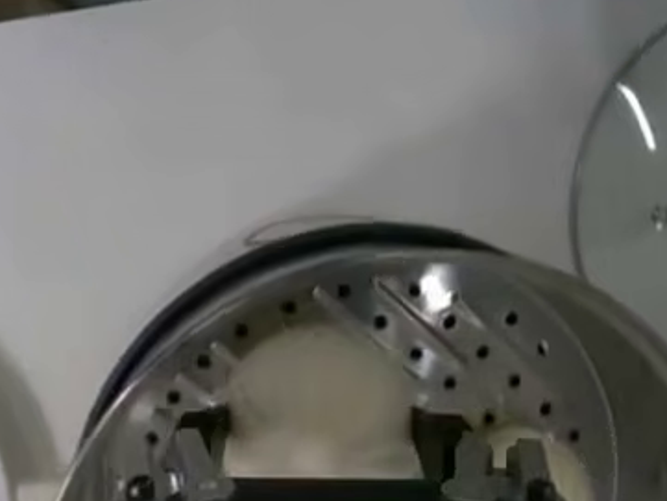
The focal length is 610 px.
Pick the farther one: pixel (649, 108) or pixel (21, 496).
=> My answer is pixel (649, 108).
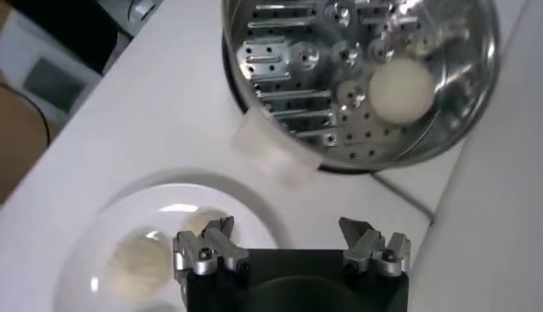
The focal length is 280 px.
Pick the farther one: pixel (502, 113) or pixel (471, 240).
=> My answer is pixel (502, 113).
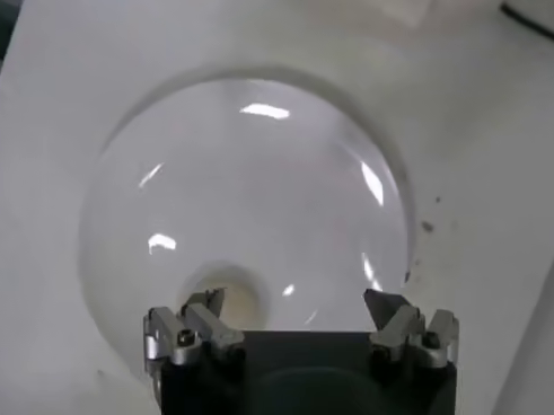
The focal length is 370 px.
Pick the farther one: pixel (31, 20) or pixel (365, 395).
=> My answer is pixel (31, 20).
